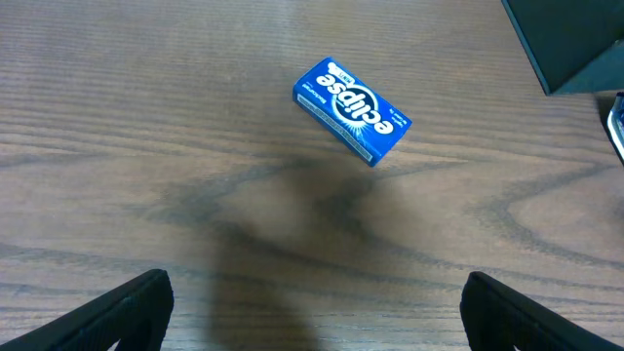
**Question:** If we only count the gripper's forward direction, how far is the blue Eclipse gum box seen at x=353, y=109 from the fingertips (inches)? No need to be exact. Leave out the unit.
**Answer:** 5

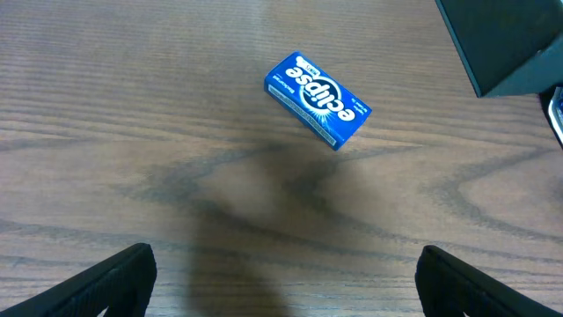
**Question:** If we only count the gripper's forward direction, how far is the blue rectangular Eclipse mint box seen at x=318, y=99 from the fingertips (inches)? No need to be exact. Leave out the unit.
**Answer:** 5

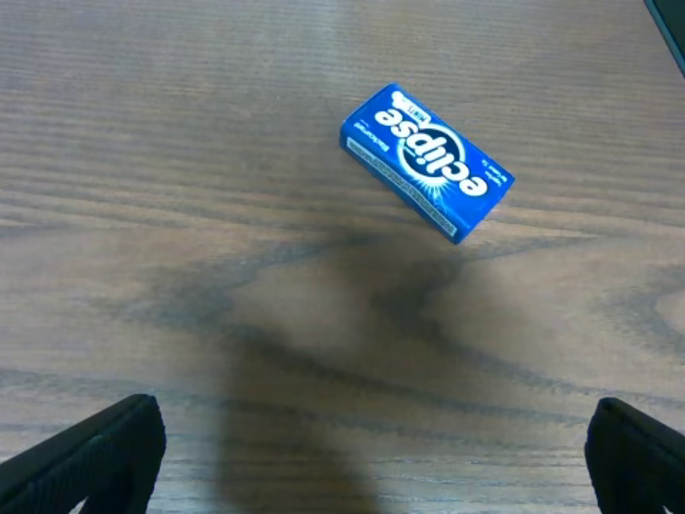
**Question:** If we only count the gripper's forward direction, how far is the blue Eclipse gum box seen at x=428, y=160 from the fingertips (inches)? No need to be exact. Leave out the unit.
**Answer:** 5

